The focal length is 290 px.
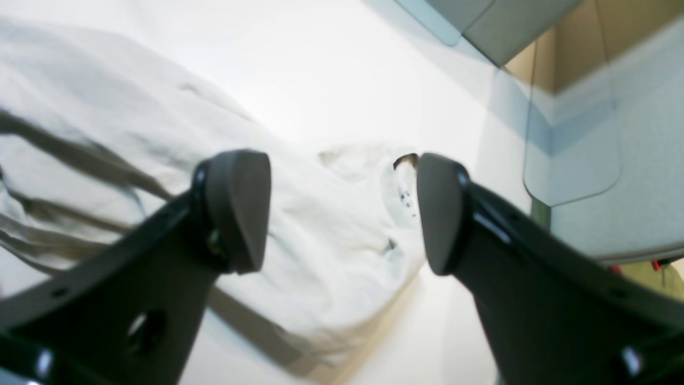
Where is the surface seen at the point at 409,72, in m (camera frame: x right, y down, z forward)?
(0.105, -0.189, 0.462)

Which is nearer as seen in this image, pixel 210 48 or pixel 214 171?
pixel 214 171

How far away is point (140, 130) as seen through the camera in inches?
9.28

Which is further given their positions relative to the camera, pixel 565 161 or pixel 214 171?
pixel 565 161

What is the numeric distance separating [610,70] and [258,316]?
71.5cm

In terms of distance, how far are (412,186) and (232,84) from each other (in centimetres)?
24.9

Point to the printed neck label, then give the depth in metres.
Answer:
[405,198], 0.373 metres

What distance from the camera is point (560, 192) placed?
48.9cm

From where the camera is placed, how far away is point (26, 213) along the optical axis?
8.39 inches

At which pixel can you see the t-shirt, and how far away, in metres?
(298,225), 0.284 metres

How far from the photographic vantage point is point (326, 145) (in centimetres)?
35.1

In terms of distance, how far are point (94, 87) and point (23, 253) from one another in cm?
13.4

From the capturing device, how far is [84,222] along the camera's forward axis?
0.749ft

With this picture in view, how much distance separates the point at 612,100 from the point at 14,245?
0.781 metres

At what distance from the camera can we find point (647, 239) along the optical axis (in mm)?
351

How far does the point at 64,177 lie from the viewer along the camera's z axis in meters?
0.228

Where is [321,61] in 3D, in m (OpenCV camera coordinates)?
(-0.028, -0.175, 0.390)

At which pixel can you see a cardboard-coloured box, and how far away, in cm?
[566,58], 66.1 cm

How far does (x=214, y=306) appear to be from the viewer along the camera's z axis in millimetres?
249

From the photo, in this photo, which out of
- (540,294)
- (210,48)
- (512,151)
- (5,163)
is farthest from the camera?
(512,151)
